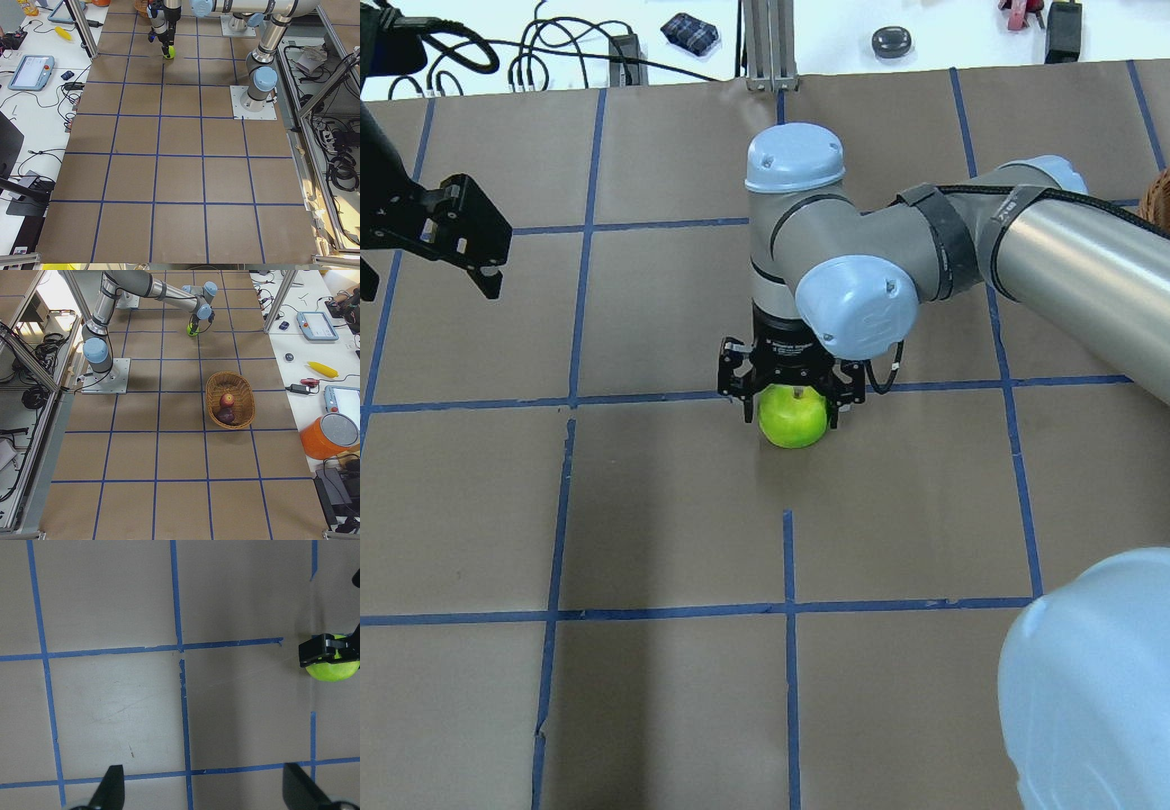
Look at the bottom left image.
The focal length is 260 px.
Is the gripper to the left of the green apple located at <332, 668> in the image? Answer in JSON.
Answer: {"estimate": true}
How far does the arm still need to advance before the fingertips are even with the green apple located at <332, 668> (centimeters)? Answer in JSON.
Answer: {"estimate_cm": 26.0}
